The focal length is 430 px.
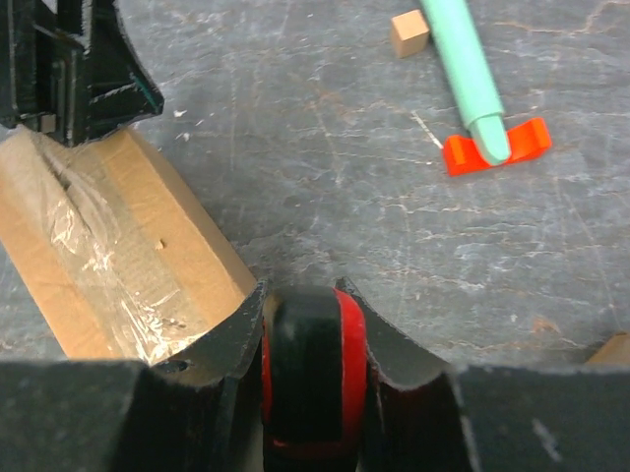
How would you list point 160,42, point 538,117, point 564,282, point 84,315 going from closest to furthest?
point 84,315 < point 564,282 < point 538,117 < point 160,42

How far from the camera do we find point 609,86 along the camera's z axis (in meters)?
0.36

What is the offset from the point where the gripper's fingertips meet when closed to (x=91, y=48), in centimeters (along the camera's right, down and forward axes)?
(-9.9, -10.3, 4.3)

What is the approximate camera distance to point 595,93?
36.2 centimetres

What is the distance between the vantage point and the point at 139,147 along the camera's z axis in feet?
0.81

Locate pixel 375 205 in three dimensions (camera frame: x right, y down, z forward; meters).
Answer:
(0.050, -0.026, 0.352)

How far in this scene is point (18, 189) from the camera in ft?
0.81

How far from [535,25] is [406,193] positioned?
7.89 inches

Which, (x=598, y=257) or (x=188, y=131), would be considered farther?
(x=188, y=131)

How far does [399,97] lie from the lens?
0.38 metres

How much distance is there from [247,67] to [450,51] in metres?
0.18

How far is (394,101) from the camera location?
374 millimetres

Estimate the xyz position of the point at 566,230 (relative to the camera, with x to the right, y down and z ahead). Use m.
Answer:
(0.198, -0.004, 0.335)

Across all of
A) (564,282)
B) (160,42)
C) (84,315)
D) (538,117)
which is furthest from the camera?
(160,42)

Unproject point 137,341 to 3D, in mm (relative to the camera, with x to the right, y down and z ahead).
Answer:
(-95, 56, 224)

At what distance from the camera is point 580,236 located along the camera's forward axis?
33.3cm

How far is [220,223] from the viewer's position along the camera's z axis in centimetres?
35.9

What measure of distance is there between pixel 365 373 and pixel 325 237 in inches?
10.98

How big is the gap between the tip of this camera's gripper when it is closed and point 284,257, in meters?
0.20

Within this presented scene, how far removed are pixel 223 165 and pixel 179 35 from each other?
0.15 meters

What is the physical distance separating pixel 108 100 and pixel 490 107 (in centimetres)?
27.1

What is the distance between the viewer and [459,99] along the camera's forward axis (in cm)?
34.8

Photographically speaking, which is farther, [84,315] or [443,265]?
[443,265]

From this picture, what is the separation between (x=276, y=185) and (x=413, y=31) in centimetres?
17.5

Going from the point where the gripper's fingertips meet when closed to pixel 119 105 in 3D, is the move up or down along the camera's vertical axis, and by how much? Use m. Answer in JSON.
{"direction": "up", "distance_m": 0.092}

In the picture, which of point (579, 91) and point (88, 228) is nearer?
point (88, 228)

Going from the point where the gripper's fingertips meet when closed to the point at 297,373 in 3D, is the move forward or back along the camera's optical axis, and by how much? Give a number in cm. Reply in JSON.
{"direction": "back", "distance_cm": 6.5}
